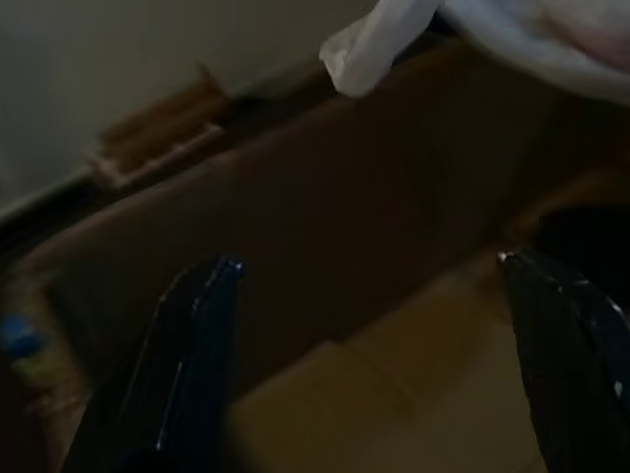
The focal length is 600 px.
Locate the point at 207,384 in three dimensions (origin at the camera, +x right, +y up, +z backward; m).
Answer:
(-0.015, -0.020, -0.085)

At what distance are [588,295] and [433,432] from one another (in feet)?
1.001

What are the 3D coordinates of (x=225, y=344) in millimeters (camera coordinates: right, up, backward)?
(-14, -17, -97)

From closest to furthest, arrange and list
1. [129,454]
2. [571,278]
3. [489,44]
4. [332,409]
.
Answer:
[129,454] < [571,278] < [489,44] < [332,409]

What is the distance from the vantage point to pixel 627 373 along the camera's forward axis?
7.4 centimetres

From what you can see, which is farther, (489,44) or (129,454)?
(489,44)

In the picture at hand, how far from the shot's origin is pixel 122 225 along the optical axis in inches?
12.10

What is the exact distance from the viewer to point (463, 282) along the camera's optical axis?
0.458 metres

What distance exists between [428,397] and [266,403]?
105mm

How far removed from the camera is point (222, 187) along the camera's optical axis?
1.075 feet

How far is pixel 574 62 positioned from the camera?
0.917 ft

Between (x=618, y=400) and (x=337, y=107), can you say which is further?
(x=337, y=107)

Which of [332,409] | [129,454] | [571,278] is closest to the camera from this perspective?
[129,454]

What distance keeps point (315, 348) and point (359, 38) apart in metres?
0.220

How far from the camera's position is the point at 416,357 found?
1.355ft

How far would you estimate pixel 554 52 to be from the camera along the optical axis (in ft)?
0.915

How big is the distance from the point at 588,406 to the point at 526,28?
241 mm

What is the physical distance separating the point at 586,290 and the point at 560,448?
0.074 ft

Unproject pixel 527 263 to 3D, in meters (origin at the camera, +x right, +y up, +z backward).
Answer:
(0.036, -0.005, -0.102)

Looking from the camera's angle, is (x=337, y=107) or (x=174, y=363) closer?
(x=174, y=363)

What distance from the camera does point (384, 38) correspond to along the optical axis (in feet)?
0.934

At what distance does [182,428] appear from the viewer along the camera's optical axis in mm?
73

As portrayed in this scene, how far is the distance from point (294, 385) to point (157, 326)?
1.101ft
